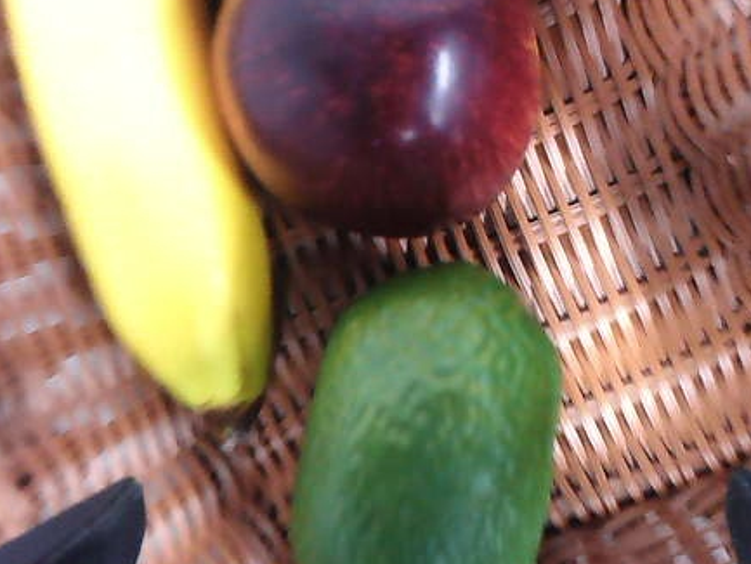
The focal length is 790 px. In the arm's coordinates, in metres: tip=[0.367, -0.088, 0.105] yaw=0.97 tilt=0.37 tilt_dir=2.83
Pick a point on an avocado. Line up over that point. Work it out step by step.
Avocado: at (427, 464)
Where the gripper would land: (456, 471)
Offset right in the image ≈ -0.004 m
Offset up in the image ≈ 0.001 m
Image right, in the arm's axes = (cos(yaw), sin(yaw)) = (cos(0.97), sin(0.97)) = (0.565, 0.825)
Image up, in the arm's axes = (-sin(yaw), cos(yaw)) = (-0.825, 0.565)
Move = offset right × image right + offset up × image up = -0.004 × (0.565, 0.825) + 0.001 × (-0.825, 0.565) = (-0.003, -0.003) m
New position = tip + move = (0.367, -0.088) + (-0.003, -0.003) = (0.364, -0.091) m
Length of the move = √((-0.003)² + (-0.003)²) = 0.004 m
Lined up before the move (within 0.02 m)? 0.004 < 0.02, so yes
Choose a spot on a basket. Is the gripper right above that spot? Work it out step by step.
Basket: at (687, 236)
Where the gripper would land: (456, 471)
Offset right in the image ≈ 0.050 m
Offset up in the image ≈ 0.045 m
Image right, in the arm's axes = (cos(yaw), sin(yaw)) = (cos(0.97), sin(0.97)) = (0.565, 0.825)
Image up, in the arm's axes = (-sin(yaw), cos(yaw)) = (-0.825, 0.565)
Move = offset right × image right + offset up × image up = 0.050 × (0.565, 0.825) + 0.045 × (-0.825, 0.565) = (-0.009, 0.067) m
New position = tip + move = (0.367, -0.088) + (-0.009, 0.067) = (0.358, -0.021) m
Length of the move = √((-0.009)² + 0.067²) = 0.068 m
Lined up (within 0.02 m)? 0.068 ≥ 0.02, so no
